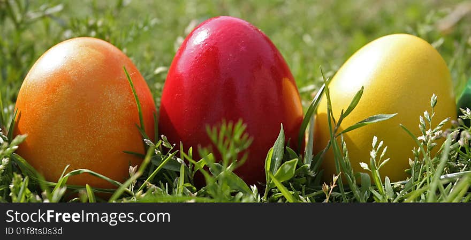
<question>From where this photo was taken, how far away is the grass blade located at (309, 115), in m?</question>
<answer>Estimated at 0.258 meters.</answer>
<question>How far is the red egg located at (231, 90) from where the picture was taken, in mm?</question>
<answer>246 millimeters from the camera.</answer>
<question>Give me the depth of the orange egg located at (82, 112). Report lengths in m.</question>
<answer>Close to 0.241 meters.</answer>
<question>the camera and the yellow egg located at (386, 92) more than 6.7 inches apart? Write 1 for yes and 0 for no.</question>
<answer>1</answer>
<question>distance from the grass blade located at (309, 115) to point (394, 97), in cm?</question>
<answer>Roughly 2.8 centimeters.</answer>
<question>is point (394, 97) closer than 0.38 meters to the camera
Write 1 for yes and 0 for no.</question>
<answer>1</answer>
